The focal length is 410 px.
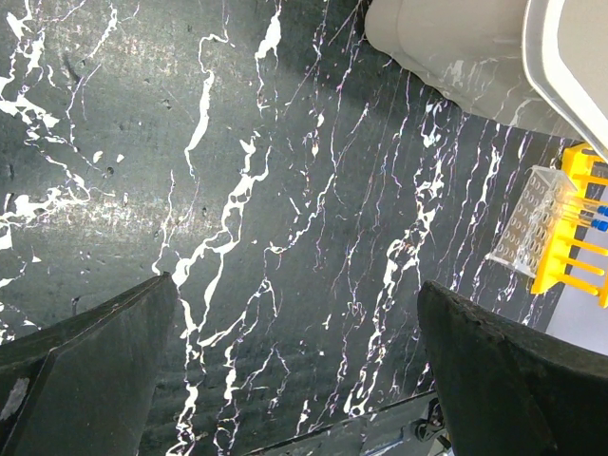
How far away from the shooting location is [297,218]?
0.320 meters

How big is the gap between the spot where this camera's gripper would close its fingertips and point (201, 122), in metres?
0.144

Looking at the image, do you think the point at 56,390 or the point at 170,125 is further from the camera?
the point at 170,125

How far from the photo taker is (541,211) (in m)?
0.563

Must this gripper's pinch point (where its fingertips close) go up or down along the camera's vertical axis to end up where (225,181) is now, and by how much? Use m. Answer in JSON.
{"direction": "up", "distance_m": 0.050}

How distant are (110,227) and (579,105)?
0.886 feet

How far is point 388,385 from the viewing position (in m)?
0.488

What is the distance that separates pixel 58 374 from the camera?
76 millimetres

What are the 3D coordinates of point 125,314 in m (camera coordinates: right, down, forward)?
(-0.047, 0.023, 0.106)

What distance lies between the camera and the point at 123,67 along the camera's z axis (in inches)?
8.47

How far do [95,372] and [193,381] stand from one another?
0.784 feet

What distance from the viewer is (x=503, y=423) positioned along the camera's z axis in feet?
0.279

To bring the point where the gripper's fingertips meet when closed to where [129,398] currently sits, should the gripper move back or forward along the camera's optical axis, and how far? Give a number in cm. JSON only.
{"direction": "back", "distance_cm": 4.0}

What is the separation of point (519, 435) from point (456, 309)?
37 millimetres

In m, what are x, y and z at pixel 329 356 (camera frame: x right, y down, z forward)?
(0.025, 0.127, 0.403)

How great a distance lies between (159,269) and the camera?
265 millimetres

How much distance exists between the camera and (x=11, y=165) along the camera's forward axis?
199 mm

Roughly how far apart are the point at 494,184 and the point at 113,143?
420 millimetres

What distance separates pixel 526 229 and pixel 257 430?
0.436m

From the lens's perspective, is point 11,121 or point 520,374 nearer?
point 520,374

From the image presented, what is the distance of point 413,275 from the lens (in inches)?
17.52

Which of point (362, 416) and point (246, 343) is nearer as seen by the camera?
point (246, 343)

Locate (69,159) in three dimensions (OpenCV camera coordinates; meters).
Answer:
(-0.123, -0.036, 0.213)

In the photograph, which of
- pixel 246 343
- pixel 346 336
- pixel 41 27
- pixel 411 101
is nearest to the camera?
pixel 41 27

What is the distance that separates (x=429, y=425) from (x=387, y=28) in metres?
0.531

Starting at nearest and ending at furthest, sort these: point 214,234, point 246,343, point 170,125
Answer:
point 170,125 → point 214,234 → point 246,343

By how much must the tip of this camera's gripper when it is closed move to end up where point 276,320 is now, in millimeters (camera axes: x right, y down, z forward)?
(-18, 58, 193)
